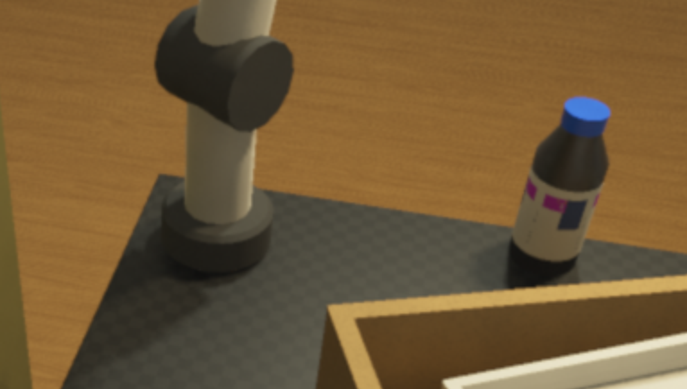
Input: Tell me the distance from the camera to the spot at <246, 257>. Answer in m.
Output: 0.748 m
Input: Quick check: how far is the bottle near <562, 190> from the spot at <526, 60> (m)?
Output: 2.096 m
Input: depth of the bottle near <562, 190>
Answer in m.
Output: 0.748 m
Input: In this picture, how far from the camera is the spot at <503, 146> (m)?
Output: 2.434 m
